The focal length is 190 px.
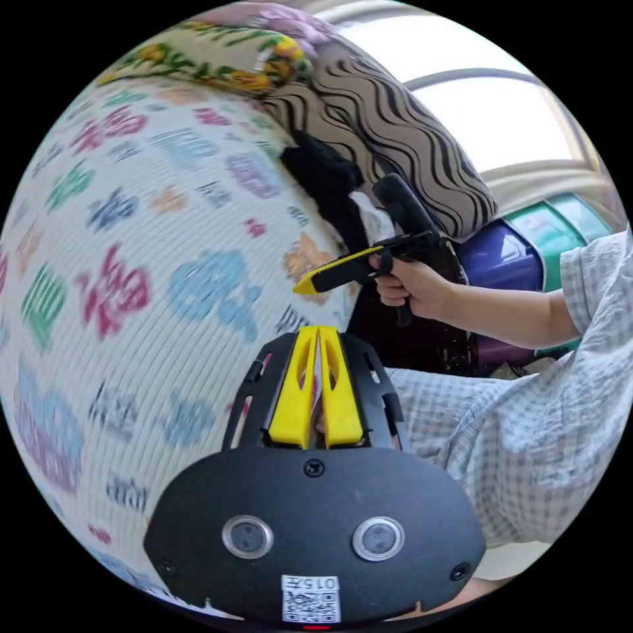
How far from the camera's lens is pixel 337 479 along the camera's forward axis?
4.2 cm

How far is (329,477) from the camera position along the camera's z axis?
0.140 ft

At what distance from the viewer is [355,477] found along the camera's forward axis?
42 mm

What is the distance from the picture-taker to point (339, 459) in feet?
0.157
